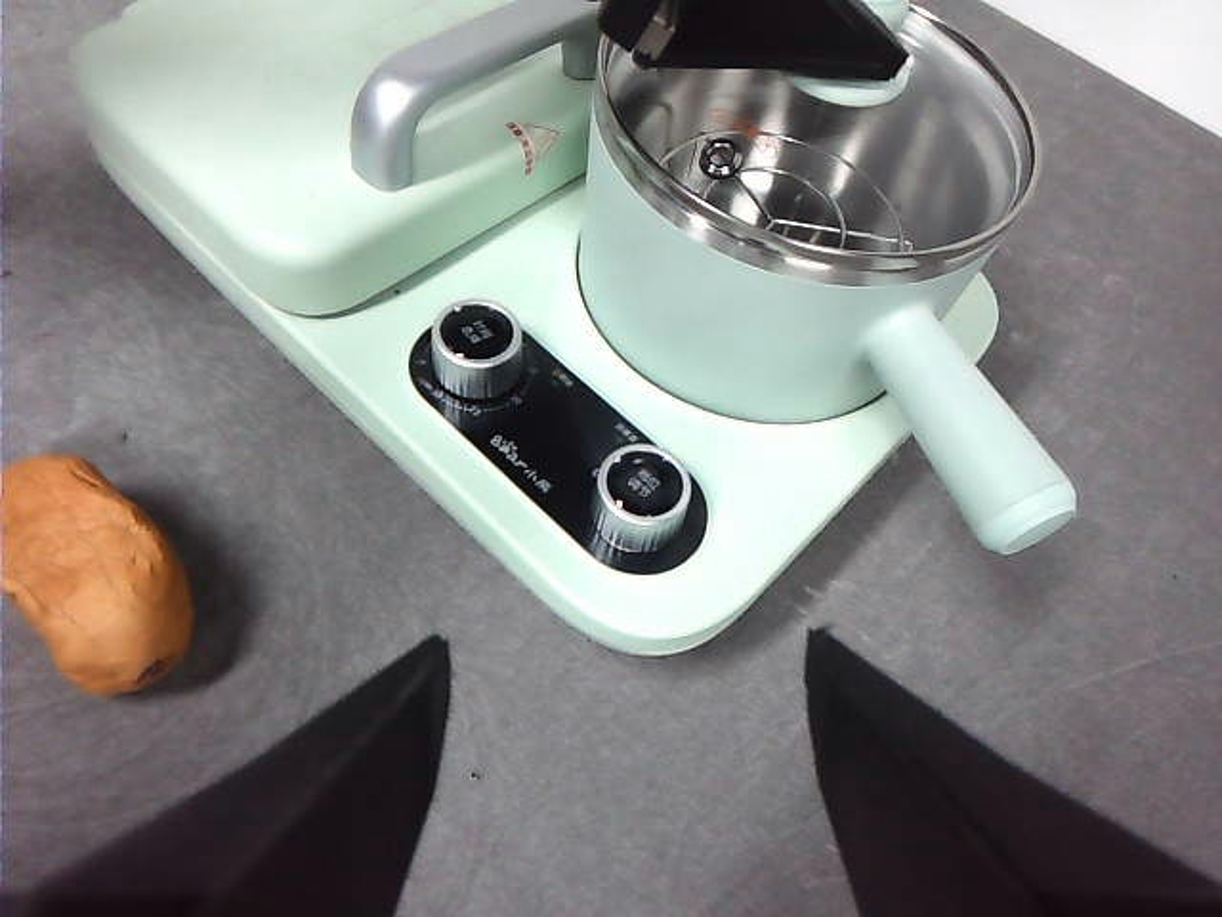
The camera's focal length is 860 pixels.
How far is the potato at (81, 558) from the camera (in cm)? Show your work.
Actual size ≈ 9.1 cm
Opposite edges: (14, 463), (163, 676)
Apparent size = √((163 − 14)² + (676 − 463)²) = 260 px
Distance from the camera = focal length × actual size / apparent size = 860 × 9.1 / 260 = 30.1 cm
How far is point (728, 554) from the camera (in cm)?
30.7
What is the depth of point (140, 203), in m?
0.37
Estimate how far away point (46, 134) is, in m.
0.44
